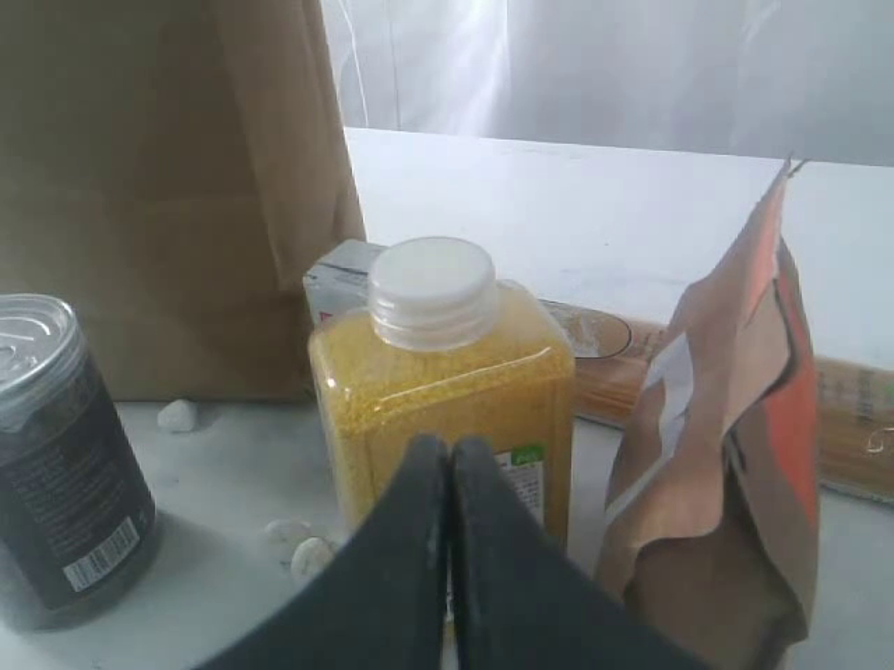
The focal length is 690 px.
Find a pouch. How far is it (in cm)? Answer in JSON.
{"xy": [727, 461], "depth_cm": 17.9}
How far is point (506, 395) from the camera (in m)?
0.218
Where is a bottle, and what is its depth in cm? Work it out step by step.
Pixel: (440, 362)
Opposite edges: (315, 386), (571, 394)
Size in pixels = √((571 − 315)² + (394 − 386)²) = 256 px
Actual size ≈ 8.4 cm
Depth = focal length × actual size ÷ size in pixels = 690 × 8.4 ÷ 256 = 22.6 cm
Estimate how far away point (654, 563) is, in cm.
19.9
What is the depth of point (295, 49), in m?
0.311
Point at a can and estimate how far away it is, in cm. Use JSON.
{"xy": [62, 461], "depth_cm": 26.2}
